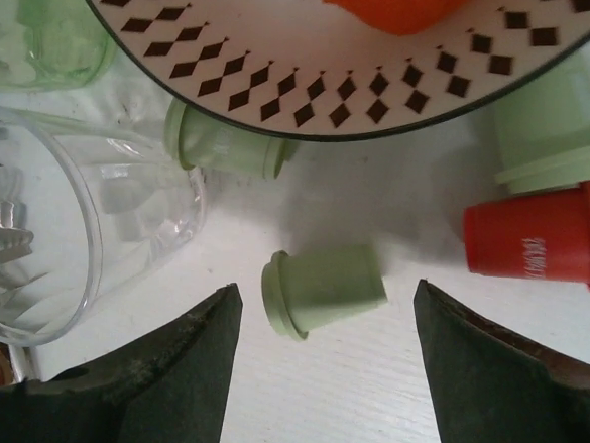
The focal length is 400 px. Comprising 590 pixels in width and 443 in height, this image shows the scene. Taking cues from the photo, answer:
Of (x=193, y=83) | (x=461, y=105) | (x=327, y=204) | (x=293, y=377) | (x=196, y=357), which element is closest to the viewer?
(x=196, y=357)

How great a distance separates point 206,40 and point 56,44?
0.246 feet

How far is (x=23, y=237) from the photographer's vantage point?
219 millimetres

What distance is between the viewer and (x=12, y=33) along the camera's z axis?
171mm

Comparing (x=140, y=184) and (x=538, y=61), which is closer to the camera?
(x=538, y=61)

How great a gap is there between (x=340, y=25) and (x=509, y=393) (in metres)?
0.121

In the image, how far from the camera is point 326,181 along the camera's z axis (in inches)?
6.17

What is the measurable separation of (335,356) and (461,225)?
3.06 inches

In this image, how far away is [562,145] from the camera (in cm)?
10.5

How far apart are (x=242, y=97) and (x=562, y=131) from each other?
9.7 cm

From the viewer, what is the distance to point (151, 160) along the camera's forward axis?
0.480 ft

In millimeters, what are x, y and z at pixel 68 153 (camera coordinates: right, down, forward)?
(-65, -19, 114)

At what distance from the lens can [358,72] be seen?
137 millimetres

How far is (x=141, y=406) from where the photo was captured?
0.065 m

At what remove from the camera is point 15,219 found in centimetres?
21.8

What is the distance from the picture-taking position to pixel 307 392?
180mm

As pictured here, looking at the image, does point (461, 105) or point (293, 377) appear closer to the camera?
point (461, 105)

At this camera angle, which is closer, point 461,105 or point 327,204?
point 461,105

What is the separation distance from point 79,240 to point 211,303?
0.130 metres

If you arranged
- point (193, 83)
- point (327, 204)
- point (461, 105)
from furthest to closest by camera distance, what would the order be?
point (327, 204) → point (193, 83) → point (461, 105)

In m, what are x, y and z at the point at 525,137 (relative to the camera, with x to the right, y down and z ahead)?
(0.068, -0.025, 0.115)

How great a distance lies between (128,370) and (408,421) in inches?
5.43

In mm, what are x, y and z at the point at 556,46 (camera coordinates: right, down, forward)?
(69, -46, 103)
